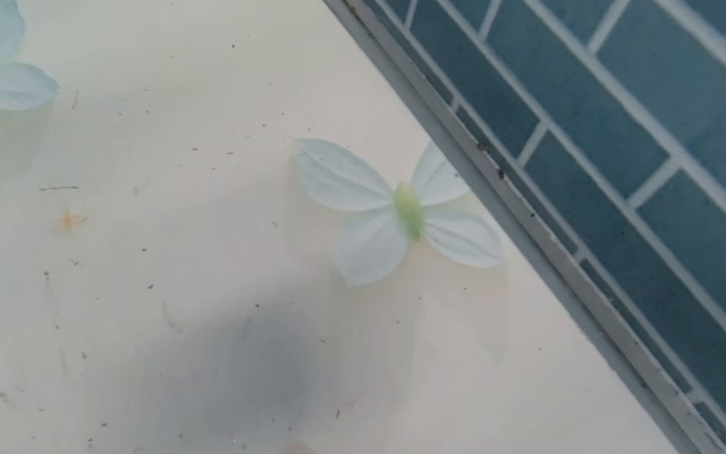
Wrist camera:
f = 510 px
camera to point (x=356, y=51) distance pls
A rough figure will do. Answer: 329 mm
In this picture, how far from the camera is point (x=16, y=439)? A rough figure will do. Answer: 182 mm
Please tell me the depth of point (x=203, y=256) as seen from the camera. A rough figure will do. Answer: 239 mm
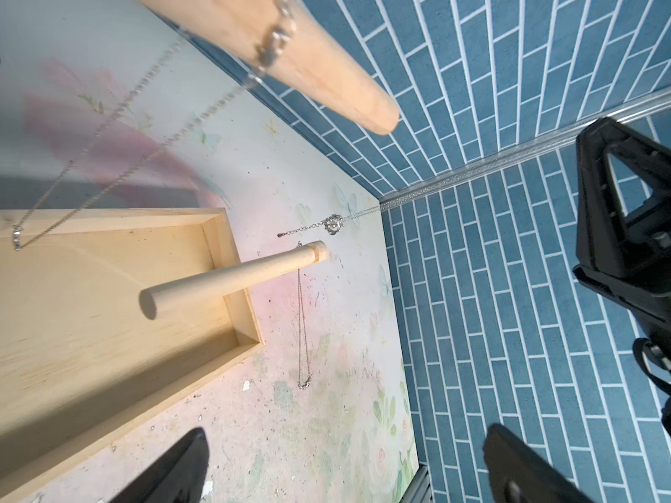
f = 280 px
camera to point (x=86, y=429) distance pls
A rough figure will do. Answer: 204 mm
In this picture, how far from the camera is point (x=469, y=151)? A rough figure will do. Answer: 706 mm
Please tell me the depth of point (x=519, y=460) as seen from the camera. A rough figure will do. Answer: 69 mm
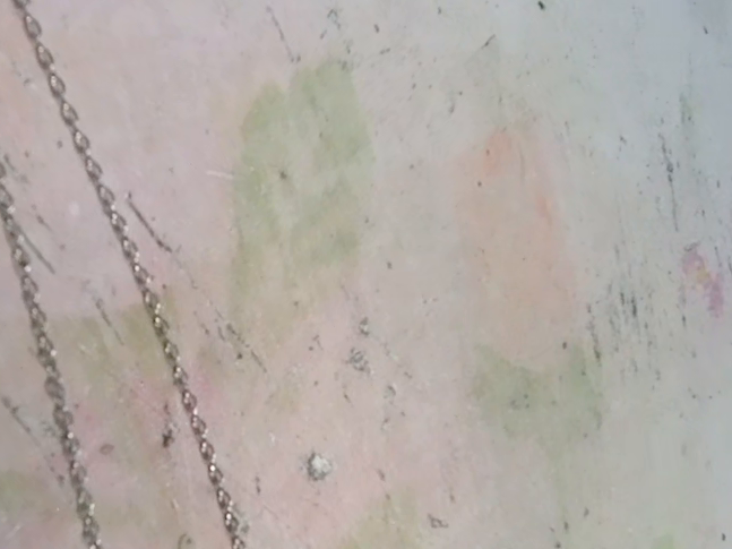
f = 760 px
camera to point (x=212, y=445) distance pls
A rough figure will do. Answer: 104 mm
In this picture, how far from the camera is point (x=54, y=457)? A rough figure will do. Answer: 86 mm
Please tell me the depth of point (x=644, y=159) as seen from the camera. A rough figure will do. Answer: 222 mm
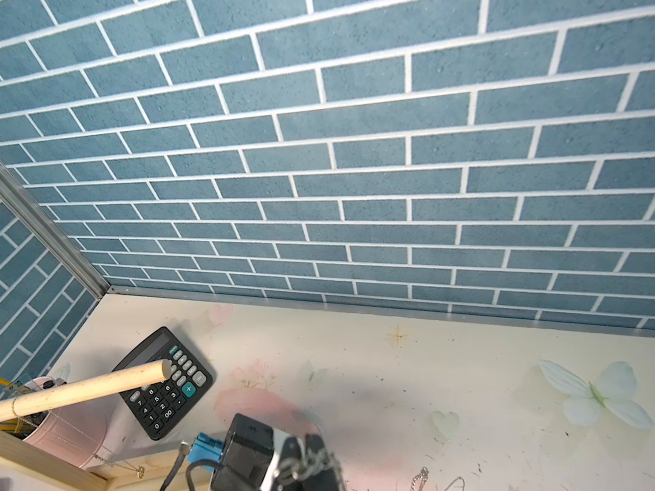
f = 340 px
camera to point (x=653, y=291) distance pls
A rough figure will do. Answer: 495 mm
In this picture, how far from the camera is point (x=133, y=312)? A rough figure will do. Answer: 687 mm
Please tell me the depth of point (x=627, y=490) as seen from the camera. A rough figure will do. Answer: 406 mm
